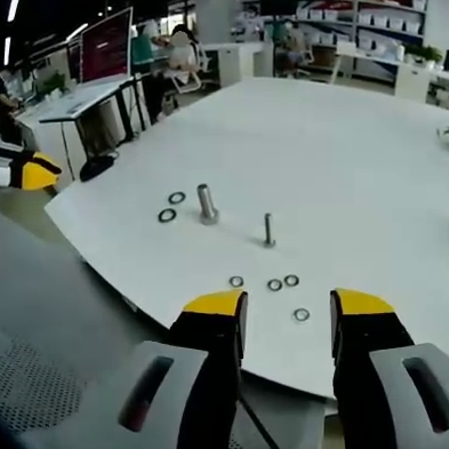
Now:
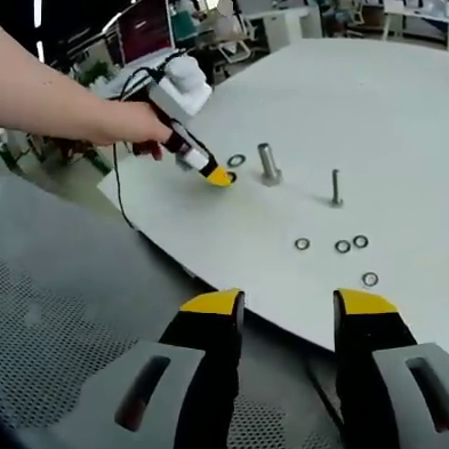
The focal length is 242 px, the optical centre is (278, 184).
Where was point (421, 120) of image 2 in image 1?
[357, 164]
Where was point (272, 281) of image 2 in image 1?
hidden
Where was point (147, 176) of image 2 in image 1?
[93, 205]
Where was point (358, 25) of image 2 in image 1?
[308, 64]
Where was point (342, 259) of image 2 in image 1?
[274, 297]
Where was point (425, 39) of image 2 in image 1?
[373, 80]
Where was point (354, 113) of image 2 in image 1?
[292, 157]
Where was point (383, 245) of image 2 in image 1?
[314, 281]
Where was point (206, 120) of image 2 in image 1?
[151, 155]
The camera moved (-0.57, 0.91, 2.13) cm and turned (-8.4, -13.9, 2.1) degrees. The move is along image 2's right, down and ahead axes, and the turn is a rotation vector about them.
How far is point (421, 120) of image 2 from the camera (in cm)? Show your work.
In image 1: (357, 164)
Lens distortion: too large to triangulate
Estimated depth ≈ 43.0 cm
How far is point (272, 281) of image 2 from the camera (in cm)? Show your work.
In image 1: hidden, so can't triangulate
Estimated depth ≈ 26.6 cm
